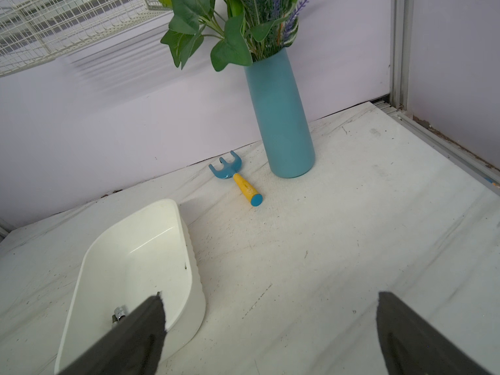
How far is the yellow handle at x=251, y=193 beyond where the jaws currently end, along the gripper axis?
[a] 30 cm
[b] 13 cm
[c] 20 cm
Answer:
a
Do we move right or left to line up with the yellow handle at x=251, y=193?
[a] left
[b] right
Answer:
a
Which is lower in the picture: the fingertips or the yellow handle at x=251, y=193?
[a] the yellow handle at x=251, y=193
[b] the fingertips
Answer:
b
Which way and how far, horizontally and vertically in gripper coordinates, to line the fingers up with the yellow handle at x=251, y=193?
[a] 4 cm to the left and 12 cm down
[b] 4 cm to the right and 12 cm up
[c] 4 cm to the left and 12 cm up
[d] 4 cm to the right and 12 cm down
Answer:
a
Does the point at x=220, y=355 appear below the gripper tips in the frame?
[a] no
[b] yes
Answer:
b
